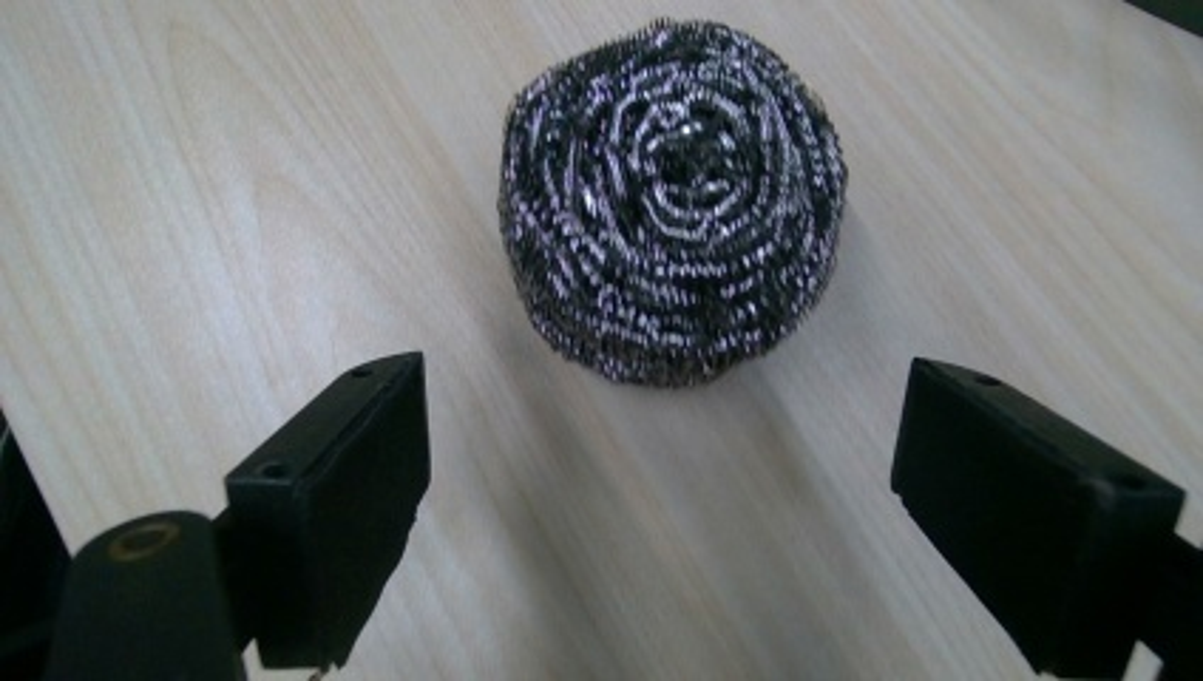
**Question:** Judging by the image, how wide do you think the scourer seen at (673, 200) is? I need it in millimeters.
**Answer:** 56 millimeters.

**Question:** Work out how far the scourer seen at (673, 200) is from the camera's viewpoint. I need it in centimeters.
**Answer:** 9.3 centimeters.

